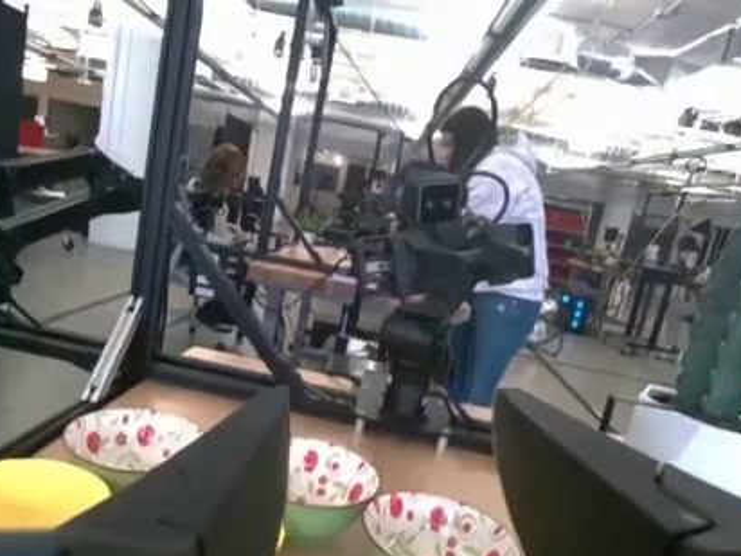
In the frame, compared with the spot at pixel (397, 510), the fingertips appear higher.
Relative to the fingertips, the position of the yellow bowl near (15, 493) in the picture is lower.
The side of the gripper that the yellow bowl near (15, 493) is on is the left.
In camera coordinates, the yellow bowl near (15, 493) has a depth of 43.8cm.
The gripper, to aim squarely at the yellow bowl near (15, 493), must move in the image down.
